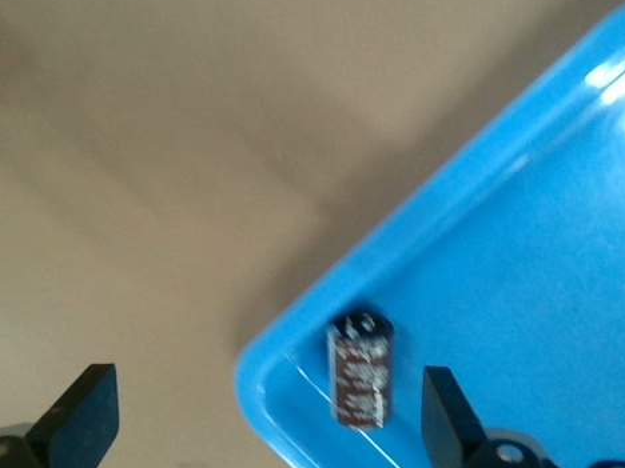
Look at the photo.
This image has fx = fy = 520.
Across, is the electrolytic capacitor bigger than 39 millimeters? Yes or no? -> No
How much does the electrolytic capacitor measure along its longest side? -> 53 millimeters
